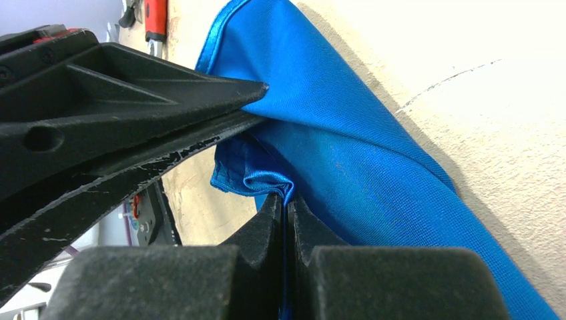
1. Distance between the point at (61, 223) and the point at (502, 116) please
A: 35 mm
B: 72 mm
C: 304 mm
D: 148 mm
D: 148 mm
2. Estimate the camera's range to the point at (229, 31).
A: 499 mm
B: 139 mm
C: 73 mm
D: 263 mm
B: 139 mm
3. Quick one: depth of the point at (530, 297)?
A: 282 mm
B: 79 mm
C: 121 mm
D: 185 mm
B: 79 mm
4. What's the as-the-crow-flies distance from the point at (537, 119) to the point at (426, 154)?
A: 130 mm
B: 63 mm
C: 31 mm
C: 31 mm
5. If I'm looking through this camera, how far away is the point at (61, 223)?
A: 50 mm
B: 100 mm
B: 100 mm
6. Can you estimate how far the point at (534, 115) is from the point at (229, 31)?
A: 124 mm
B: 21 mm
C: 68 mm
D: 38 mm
A: 124 mm
